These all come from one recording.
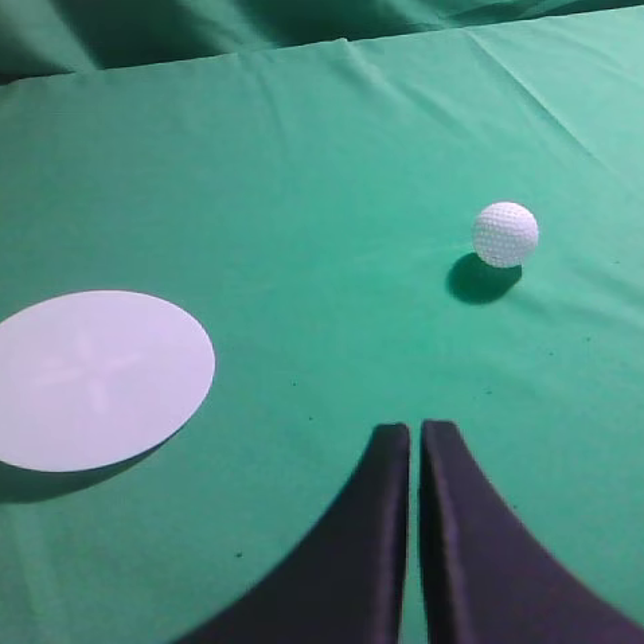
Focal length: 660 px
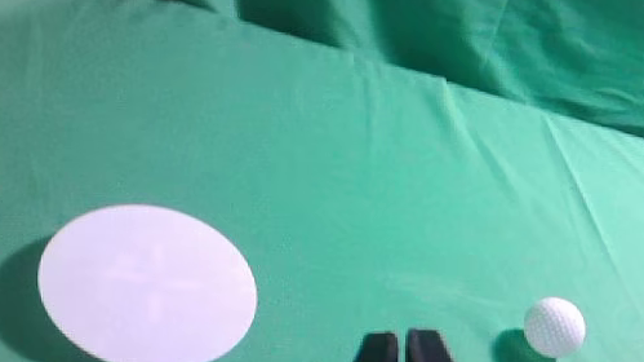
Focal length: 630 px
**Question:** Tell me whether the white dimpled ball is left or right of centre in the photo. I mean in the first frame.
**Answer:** Right.

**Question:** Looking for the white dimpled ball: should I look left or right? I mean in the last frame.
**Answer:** Right.

